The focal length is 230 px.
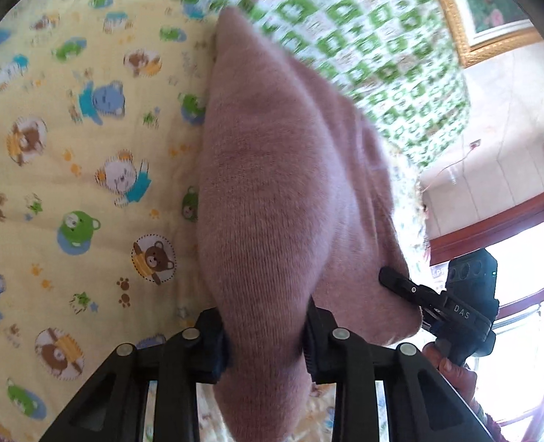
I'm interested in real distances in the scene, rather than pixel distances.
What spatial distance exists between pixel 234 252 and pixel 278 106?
0.300ft

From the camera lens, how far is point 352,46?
26.7cm

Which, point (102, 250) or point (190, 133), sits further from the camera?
point (190, 133)

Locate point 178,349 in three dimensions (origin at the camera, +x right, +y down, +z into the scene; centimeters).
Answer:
(-3.3, 4.5, 6.5)

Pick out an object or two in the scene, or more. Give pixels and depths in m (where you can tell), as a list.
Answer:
- pink knitted sweater [292,192]: 0.104 m
- window [520,280]
- yellow bear-print bed sheet [67,192]

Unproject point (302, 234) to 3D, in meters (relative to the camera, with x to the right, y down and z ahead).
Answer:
(0.014, 0.006, 0.100)

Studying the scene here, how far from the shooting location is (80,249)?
0.304 ft

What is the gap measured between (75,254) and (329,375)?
13.8 centimetres

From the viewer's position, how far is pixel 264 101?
0.410ft

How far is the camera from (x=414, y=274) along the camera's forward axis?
51.8 cm

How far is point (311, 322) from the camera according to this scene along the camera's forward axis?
88mm

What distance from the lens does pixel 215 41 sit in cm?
17.6

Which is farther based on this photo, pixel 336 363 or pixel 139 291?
pixel 139 291

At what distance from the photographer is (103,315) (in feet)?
0.306

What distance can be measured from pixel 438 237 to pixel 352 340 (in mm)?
2198

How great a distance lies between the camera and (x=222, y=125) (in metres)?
0.121

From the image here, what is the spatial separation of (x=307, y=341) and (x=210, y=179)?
0.294 ft

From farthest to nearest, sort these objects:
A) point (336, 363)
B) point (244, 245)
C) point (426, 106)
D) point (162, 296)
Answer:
point (426, 106) → point (162, 296) → point (244, 245) → point (336, 363)
